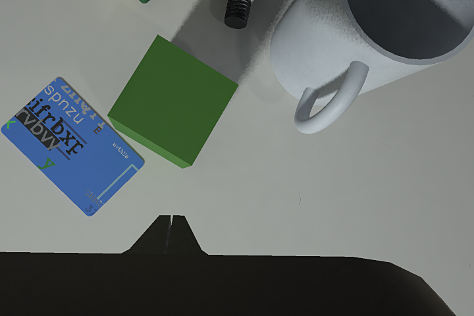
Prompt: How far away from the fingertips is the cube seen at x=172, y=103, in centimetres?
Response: 10.2 cm.

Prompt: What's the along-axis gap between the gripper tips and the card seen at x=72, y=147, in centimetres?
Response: 13.1 cm.

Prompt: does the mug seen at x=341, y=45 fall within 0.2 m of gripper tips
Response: Yes.

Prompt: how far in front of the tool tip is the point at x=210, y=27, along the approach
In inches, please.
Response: 7.2 in.

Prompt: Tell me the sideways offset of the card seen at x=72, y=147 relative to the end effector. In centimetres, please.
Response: Left 8.0 cm.

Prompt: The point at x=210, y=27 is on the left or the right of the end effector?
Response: Right.

